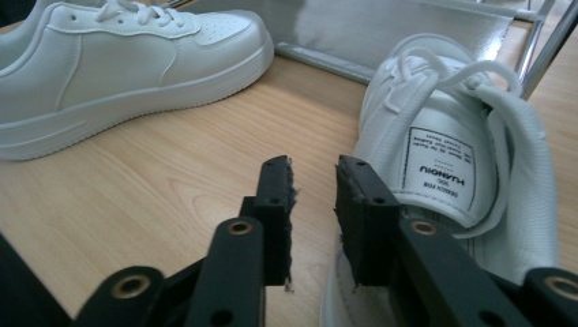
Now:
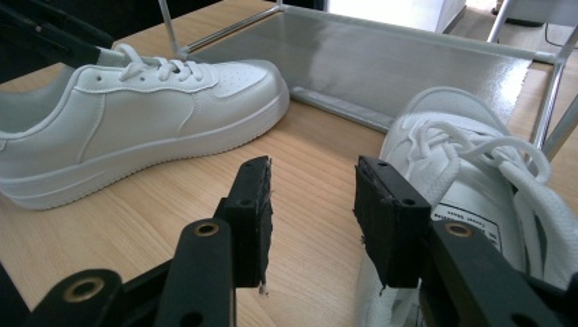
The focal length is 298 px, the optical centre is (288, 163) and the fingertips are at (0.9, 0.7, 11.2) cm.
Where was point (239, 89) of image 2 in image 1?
[222, 37]
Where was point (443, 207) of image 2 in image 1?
[420, 131]
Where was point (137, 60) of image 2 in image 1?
[113, 2]
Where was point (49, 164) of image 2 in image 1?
[26, 110]
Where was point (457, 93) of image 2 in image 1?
[440, 39]
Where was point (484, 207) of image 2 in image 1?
[460, 132]
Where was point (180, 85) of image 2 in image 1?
[161, 30]
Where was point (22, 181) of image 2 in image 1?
out of view
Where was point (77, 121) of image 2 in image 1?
[52, 64]
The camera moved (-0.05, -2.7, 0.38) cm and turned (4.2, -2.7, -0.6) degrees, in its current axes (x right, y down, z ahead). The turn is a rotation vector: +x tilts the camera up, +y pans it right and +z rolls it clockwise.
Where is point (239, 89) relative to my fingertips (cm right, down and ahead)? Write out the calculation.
In image 1: (222, 37)
Lens distortion: small
With the camera's turn undone = (222, 37) rotated by (-4.2, 2.7, 0.6) degrees = (239, 62)
Parallax in y = 62 - 89 = -27 px
Pixels from centre = 62 - 163 = -101 px
Depth = (focal length * move down - pixels from centre * move ahead) / parallax = (298 * (-2.7) - (-101) * 0.38) / (-27) = (-804.6 - (-38.38)) / (-27) = -766.22 / (-27) = 28.4 cm
Right of the camera = (x - centre x) * depth / focal length = (239 - 288) * 28.4 / 298 = -4.7 cm
Down from the camera = (y - centre y) * depth / focal length = (89 - 163) * 28.4 / 298 = -7.1 cm
Offset = (right, down, depth) - fingertips = (-4.7, -7.1, 28.4) - (0.9, 0.7, 11.2) = (-5.6, -7.8, 17.2) cm
Would the fingertips close on that exact spot? no
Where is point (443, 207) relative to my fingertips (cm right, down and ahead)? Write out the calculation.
In image 1: (420, 131)
Lens distortion: small
With the camera's turn undone = (420, 131) rotated by (-4.2, 2.7, 0.6) degrees = (437, 154)
Parallax in y = 154 - 207 = -53 px
Pixels from centre = 154 - 163 = -9 px
Depth = (focal length * move down - pixels from centre * move ahead) / parallax = (298 * (-2.7) - (-9) * 0.38) / (-53) = (-804.6 - (-3.42)) / (-53) = -801.18 / (-53) = 15.1 cm
Right of the camera = (x - centre x) * depth / focal length = (443 - 288) * 15.1 / 298 = 7.9 cm
Down from the camera = (y - centre y) * depth / focal length = (207 - 163) * 15.1 / 298 = 2.2 cm
Offset = (right, down, depth) - fingertips = (7.9, 2.2, 15.1) - (0.9, 0.7, 11.2) = (7.0, 1.5, 3.9) cm
Would the fingertips close on that exact spot? no
